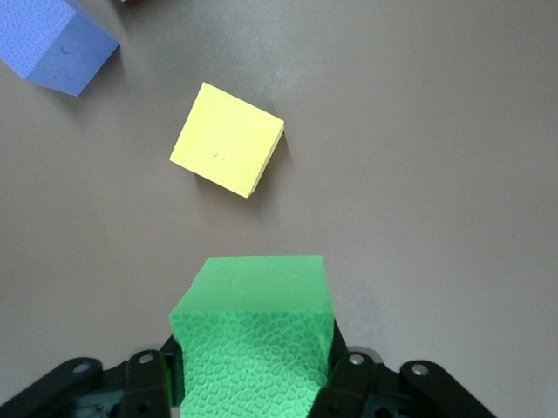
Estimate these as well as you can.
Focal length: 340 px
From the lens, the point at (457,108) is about 0.290 meters away.
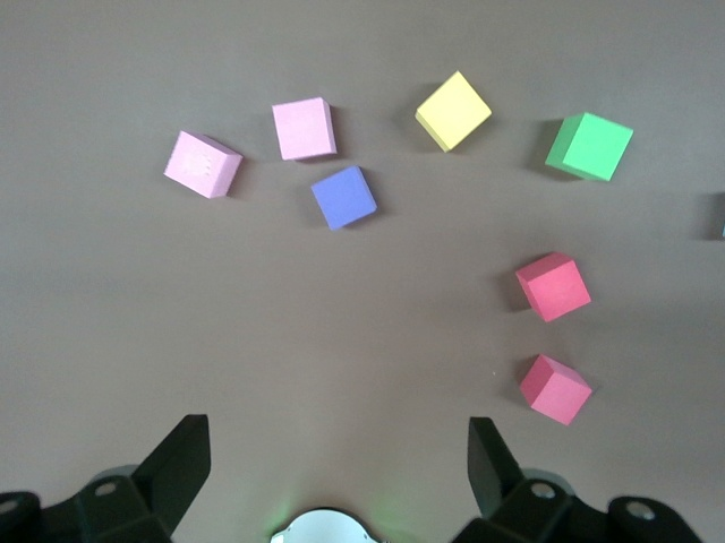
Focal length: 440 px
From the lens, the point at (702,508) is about 0.674 meters away.
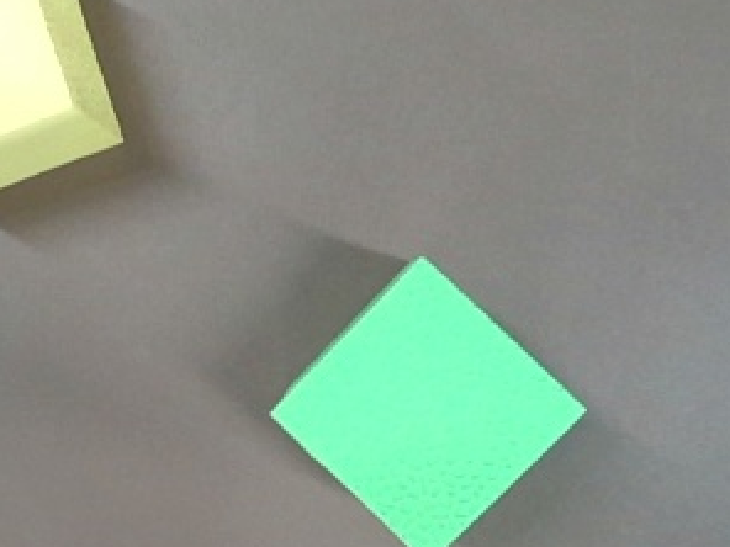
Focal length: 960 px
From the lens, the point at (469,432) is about 0.259 meters away.
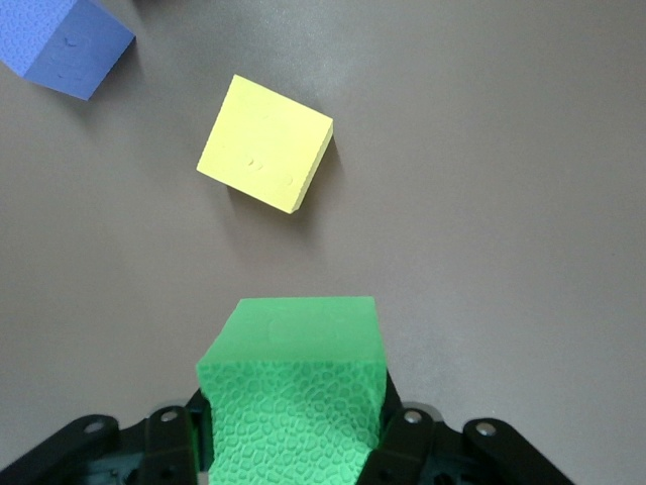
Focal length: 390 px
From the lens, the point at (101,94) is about 0.285 meters away.
